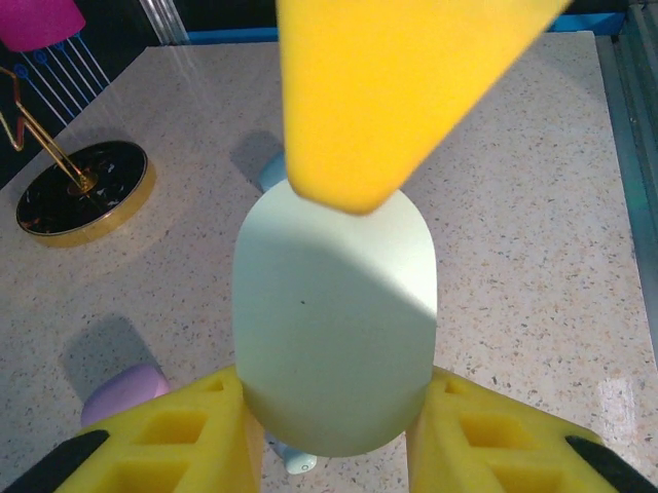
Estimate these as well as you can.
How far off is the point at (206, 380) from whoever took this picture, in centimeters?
8.4 cm
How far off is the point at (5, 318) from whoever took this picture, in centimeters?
37.8 cm
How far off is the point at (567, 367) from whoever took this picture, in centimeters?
26.6 cm
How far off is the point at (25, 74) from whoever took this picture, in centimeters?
52.6 cm
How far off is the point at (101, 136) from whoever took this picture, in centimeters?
55.3 cm
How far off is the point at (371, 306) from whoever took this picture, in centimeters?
7.5 cm
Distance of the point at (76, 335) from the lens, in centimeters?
35.2 cm
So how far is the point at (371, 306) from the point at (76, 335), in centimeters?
36.7 cm
